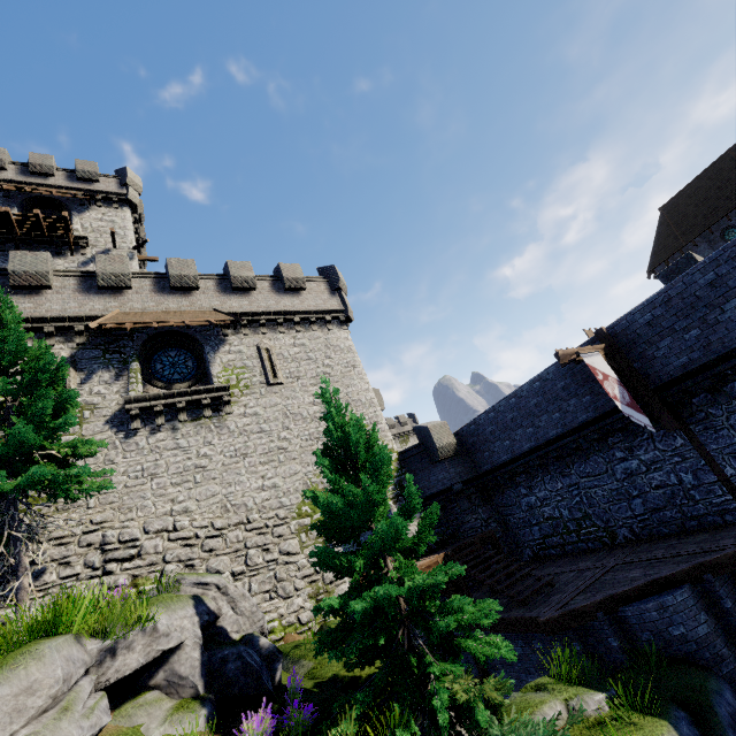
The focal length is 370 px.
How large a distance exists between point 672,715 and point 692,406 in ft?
29.5

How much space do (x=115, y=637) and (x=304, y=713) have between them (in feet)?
12.6

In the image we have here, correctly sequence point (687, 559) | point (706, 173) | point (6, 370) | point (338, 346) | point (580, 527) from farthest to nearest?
point (706, 173)
point (338, 346)
point (580, 527)
point (6, 370)
point (687, 559)

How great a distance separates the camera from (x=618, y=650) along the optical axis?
9320mm

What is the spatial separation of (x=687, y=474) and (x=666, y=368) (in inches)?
142

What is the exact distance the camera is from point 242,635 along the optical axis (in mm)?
9445

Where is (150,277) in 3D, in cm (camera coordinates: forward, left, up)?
(1861, 1102, 457)

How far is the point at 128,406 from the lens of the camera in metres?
15.0

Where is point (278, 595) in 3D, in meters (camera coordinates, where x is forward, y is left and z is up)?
(13.45, 3.26, -8.30)

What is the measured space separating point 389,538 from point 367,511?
2.50 feet

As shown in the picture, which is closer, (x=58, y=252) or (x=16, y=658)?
(x=16, y=658)

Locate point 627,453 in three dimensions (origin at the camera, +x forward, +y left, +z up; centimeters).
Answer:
(1359, -958, -316)

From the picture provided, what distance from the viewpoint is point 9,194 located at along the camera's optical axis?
80.3ft

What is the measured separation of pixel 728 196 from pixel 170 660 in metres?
46.0

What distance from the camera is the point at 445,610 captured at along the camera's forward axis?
23.6 ft

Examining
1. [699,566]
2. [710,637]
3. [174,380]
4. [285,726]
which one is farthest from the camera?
[174,380]

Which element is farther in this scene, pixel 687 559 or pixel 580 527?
pixel 580 527

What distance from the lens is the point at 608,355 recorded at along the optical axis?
12.9m

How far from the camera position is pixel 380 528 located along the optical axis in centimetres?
734

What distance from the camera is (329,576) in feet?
48.0

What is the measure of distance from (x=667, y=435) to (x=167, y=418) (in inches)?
750

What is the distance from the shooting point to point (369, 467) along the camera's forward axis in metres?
8.65

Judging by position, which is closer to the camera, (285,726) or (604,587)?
(285,726)
